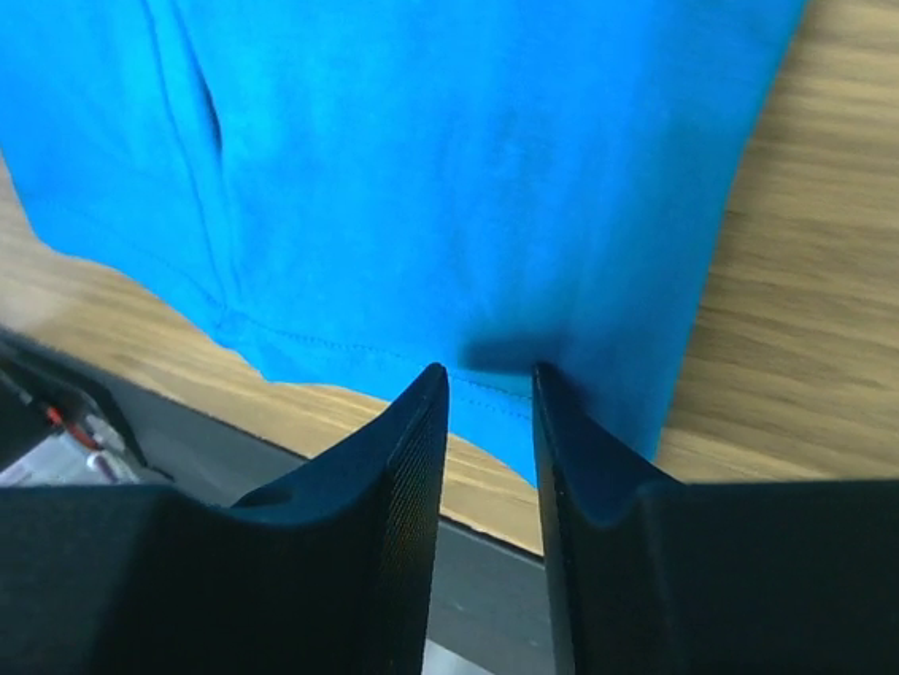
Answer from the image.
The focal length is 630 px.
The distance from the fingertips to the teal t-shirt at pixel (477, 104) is 66 millimeters.
